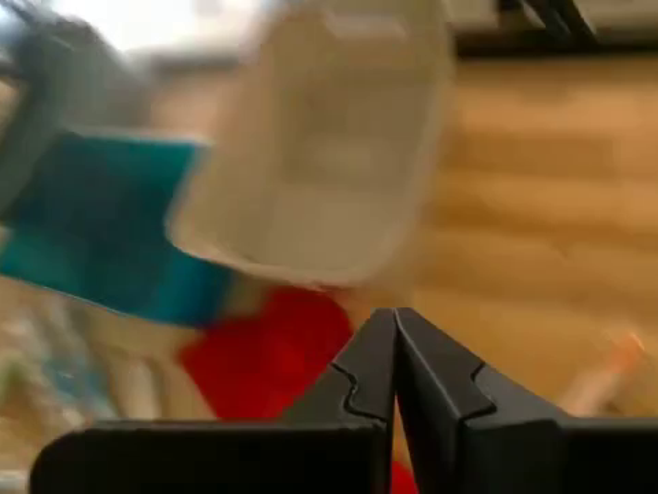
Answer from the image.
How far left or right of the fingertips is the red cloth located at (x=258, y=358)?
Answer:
left 7.6 centimeters
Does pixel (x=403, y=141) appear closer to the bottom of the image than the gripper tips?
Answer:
no
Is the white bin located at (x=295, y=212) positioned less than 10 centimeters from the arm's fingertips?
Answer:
no
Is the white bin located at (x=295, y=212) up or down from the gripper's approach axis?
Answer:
down
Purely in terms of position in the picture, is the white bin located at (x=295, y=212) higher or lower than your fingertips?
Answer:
higher
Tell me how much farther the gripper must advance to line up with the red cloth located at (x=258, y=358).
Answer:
roughly 15.5 centimeters
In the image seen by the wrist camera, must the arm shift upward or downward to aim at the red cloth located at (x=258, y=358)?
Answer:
down
